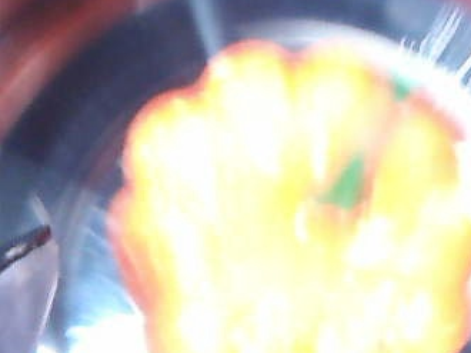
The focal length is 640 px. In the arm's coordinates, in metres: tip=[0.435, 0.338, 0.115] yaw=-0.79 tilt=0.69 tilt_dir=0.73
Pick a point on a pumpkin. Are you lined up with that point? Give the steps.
Pumpkin: pixel (294, 257)
Spot straight below the gripper: (283, 244)
Offset right in the picture: about 0.001 m
Offset up in the picture: about -0.004 m
Picture right, in the arm's axes = (cos(yaw), sin(yaw)) = (cos(-0.79), sin(-0.79)) = (0.704, -0.710)
Picture up, in the arm's axes = (-sin(yaw), cos(yaw)) = (0.710, 0.704)
Move = offset right * picture right + offset up * picture up = 0.001 * (0.704, -0.710) + (-0.004) * (0.710, 0.704) = (-0.002, -0.004) m
Target = tip + move = (0.435, 0.338) + (-0.002, -0.004) = (0.433, 0.334) m
Distance to move = sqrt((-0.002)^2 + (-0.004)^2) = 0.004 m
Lined up (within 0.02 m)? 0.004 < 0.02, so yes
